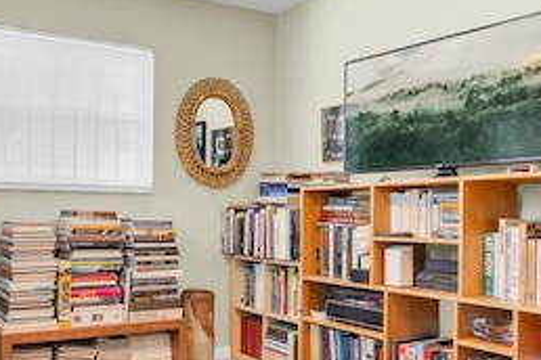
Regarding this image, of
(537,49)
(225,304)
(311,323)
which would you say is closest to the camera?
(537,49)

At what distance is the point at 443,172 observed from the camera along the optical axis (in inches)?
130

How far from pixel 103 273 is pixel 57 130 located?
38.5 inches

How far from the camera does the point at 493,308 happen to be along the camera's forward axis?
295 centimetres

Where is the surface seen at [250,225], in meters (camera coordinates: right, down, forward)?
(-0.16, 0.32, 4.16)

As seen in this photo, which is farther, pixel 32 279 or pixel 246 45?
pixel 246 45

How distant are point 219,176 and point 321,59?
1072 millimetres

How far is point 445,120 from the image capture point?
3.39 metres

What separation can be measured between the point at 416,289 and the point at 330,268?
63 centimetres

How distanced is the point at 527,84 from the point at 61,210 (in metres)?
2.63

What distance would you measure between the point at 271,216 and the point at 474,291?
145 centimetres

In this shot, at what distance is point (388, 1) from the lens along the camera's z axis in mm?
3867

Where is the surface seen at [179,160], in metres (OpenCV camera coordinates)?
(-0.66, -0.13, 4.20)

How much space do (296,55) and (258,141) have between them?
674 millimetres

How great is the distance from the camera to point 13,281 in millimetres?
3121

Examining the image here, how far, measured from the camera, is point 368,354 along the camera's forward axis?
333cm

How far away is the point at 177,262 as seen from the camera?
3.75m

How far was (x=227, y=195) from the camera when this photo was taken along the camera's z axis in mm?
4442

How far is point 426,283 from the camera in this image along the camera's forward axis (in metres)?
3.14

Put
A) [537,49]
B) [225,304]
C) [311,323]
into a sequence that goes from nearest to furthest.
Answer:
[537,49]
[311,323]
[225,304]

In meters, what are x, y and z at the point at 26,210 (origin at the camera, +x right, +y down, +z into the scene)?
(-1.52, 0.19, 3.52)

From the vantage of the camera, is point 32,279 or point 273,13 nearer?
point 32,279

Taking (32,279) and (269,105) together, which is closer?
(32,279)
